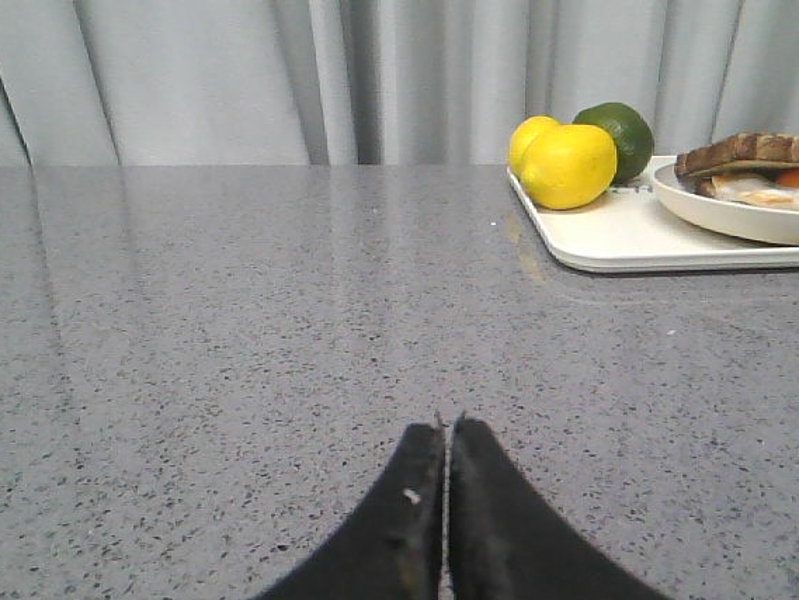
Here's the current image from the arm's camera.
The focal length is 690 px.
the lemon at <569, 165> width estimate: 7 cm
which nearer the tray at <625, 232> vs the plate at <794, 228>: the plate
